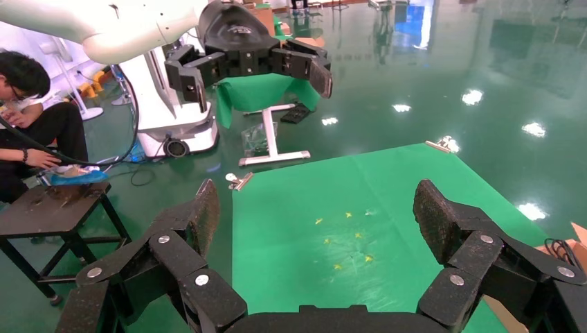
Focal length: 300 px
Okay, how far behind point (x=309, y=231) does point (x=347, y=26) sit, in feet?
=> 12.7 ft
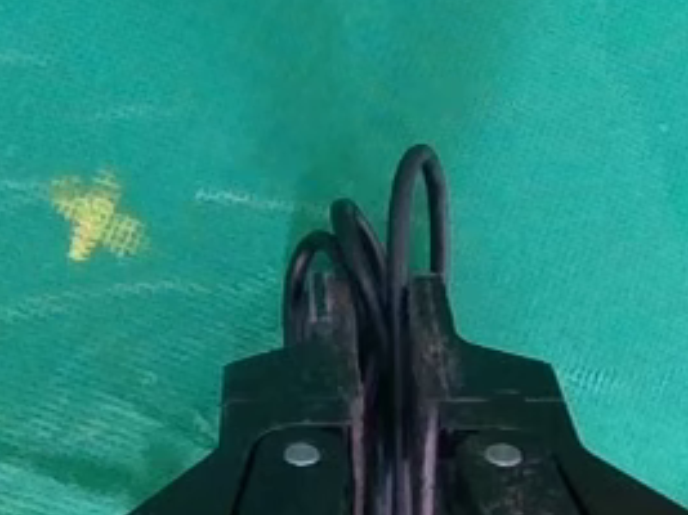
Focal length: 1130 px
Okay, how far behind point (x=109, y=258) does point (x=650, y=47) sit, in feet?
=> 0.1 ft
